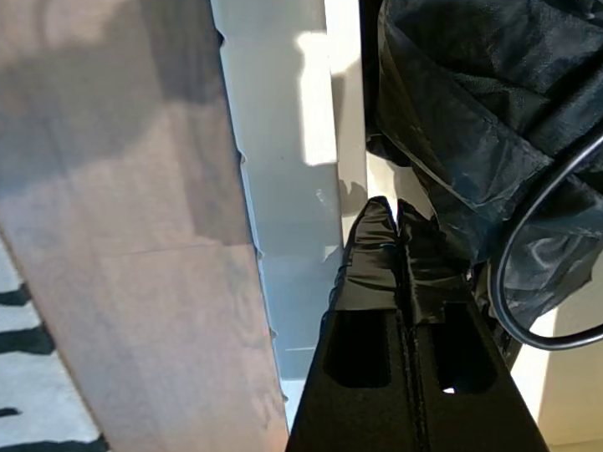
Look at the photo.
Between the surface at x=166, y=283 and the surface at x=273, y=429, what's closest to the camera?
The surface at x=166, y=283
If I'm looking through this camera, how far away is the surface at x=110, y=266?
~0.594 metres
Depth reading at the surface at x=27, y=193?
~0.547 metres
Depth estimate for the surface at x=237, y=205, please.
~0.567 metres
